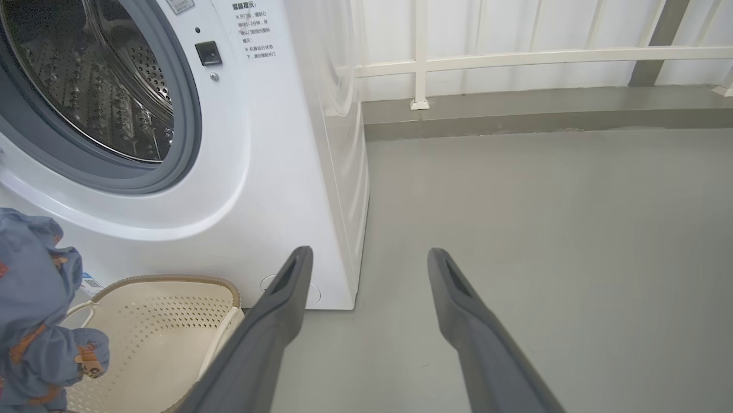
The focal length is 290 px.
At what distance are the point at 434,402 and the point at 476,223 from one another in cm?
40.2

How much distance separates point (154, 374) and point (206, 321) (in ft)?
0.34

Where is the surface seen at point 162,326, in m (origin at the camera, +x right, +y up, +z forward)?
(-0.373, -0.220, 0.519)

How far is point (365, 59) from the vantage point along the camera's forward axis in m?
1.01

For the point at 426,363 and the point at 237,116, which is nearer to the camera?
the point at 237,116

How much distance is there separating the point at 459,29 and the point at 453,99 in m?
0.25

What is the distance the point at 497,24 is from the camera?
93.6cm

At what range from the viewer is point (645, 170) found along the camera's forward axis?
0.79m

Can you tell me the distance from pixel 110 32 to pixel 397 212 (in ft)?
2.17

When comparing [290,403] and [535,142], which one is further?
[535,142]

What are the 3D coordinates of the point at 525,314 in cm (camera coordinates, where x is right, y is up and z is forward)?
(27.4, -18.6, 51.0)

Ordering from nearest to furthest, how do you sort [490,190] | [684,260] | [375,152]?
[684,260] < [490,190] < [375,152]

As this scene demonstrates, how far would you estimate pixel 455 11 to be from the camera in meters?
0.92

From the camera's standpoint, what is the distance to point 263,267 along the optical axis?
46.5cm

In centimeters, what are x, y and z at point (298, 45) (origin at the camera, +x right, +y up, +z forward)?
(-6.3, 14.8, 26.7)

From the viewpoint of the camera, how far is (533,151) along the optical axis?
931 mm

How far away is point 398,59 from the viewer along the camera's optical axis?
3.335ft

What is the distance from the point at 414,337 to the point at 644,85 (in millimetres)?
1289

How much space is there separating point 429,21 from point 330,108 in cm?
78.9

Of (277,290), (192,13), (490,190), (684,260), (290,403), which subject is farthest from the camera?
(490,190)

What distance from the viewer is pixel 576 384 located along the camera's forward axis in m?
0.42

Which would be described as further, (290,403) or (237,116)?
(290,403)

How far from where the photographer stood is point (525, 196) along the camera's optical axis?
758 millimetres
